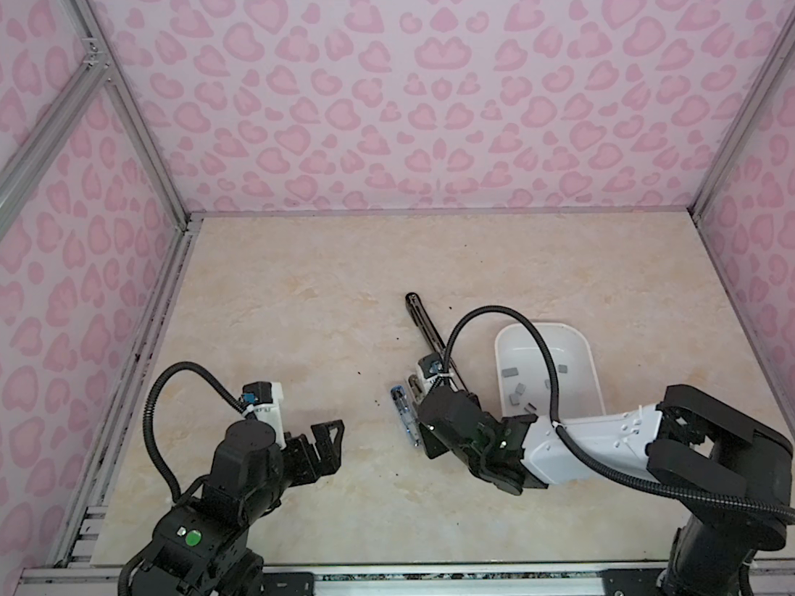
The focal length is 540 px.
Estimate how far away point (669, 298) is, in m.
1.080
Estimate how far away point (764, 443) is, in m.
0.485
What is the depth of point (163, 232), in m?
1.219
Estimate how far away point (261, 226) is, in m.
1.222
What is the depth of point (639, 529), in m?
0.809
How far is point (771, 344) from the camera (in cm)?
104.3
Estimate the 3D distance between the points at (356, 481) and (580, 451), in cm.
43.9
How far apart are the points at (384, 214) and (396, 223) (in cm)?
4.5
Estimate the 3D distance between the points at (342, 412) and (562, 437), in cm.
46.0
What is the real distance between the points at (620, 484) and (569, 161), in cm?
82.0
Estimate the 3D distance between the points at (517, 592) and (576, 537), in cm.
12.1
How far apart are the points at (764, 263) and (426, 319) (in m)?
0.674
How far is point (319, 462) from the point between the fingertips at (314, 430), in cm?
9.4
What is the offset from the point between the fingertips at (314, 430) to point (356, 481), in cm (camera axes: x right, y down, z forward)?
5.8, 9.5, 4.4
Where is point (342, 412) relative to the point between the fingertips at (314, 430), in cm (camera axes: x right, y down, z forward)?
2.6, 0.7, 12.1
